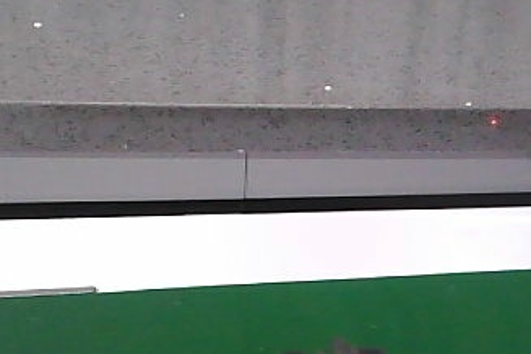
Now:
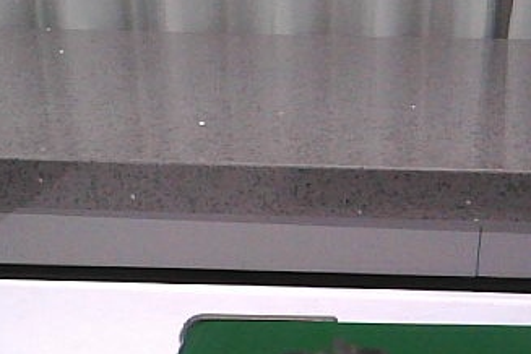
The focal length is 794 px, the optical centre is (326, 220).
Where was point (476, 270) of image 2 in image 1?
[244, 192]
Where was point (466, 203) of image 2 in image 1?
[230, 137]
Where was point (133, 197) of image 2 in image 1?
out of view
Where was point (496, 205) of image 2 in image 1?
[258, 137]
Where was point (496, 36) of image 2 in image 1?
out of view
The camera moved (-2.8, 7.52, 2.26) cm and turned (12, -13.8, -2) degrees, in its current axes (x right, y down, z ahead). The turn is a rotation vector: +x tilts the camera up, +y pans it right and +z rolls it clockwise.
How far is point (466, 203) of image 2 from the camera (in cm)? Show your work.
Match in image 1: (230, 137)
Lens distortion: small
With the camera's turn undone = (230, 137) rotated by (-12, 13.8, 2) degrees = (423, 305)
Shift in y = 305 - 203 = 102 px
Pixels from centre = 305 - 220 = 85 px
Depth = (focal length * move down - pixels from centre * move ahead) / shift = (794 * 7.52 - 85 * 2.26) / 102 = (5970.88 - 192.1) / 102 = 5778.78 / 102 = 56.7 cm
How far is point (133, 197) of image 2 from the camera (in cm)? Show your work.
Match in image 1: out of view, so can't triangulate
Estimated depth ≈ 59.0 cm
